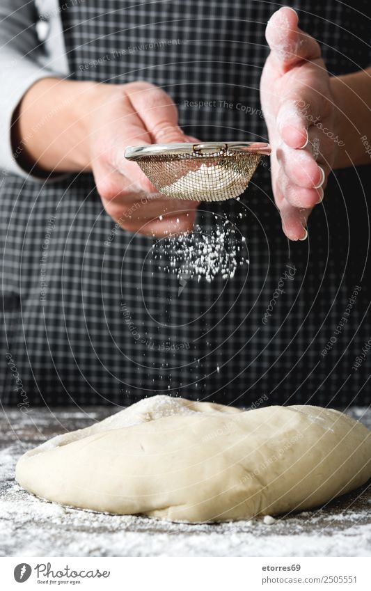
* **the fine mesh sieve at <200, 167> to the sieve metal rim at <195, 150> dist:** 0.039 m.
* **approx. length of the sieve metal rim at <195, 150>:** 0.082 m.
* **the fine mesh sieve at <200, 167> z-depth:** 0.568 m.
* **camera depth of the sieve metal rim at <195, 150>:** 0.529 m.
